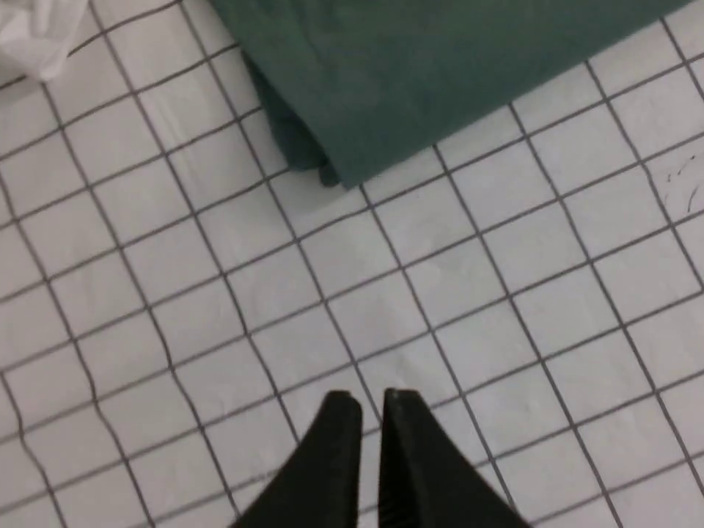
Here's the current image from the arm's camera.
How far away does the spot at (277,290) sit from the point where this was shot?
Options: 14.9 inches | 9.0 inches
14.9 inches

Tell me the distance from the viewpoint to the spot at (417,357).
Options: 8.4 inches | 14.5 inches
14.5 inches

How far away from the viewer does the spot at (397,284) sit?
Options: 3.7 inches | 14.7 inches | 7.3 inches | 1.8 inches
14.7 inches

Check: the spot at (299,422) nearer than 20 inches to camera?
Options: No | Yes
Yes

i need the depth for the spot at (50,259)
Options: 33.3 inches | 15.3 inches
15.3 inches

